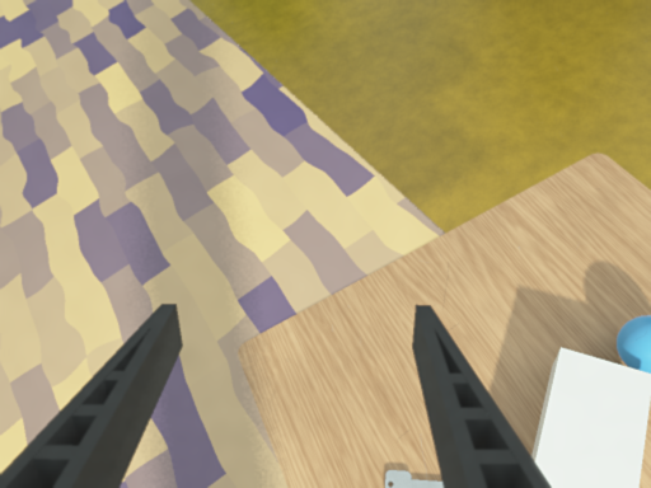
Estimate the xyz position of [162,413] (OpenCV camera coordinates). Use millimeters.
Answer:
(-141, 147, 423)

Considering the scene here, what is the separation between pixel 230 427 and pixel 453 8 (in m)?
2.109

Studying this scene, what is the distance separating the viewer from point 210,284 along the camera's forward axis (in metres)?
0.486

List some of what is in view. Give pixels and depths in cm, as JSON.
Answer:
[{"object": "block", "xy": [593, 423], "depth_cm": 31.0}, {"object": "key", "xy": [407, 481], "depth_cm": 34.8}]

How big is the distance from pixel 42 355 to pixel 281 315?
0.247 m

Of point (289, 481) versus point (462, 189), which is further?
point (462, 189)

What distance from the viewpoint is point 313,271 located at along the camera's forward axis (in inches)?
18.39

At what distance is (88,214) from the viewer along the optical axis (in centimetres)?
58.2

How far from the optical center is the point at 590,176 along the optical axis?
45.4 centimetres

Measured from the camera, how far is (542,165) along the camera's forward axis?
1.532 m

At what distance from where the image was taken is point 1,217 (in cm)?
61.5

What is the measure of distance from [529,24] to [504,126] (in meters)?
0.550

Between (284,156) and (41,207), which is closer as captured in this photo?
(284,156)

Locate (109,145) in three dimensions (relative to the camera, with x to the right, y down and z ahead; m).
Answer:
(-0.284, -0.130, 0.645)

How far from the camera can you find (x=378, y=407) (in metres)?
0.384

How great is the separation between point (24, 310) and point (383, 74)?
5.541ft

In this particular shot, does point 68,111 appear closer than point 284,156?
No

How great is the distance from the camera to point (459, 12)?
6.693ft
